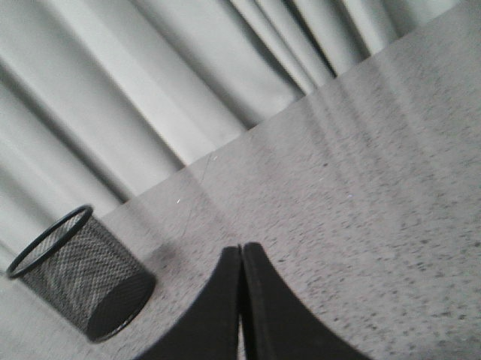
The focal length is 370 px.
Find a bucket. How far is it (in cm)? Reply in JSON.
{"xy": [79, 274], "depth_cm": 31.0}
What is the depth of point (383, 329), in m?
0.182
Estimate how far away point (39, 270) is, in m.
0.294
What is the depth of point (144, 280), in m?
0.353
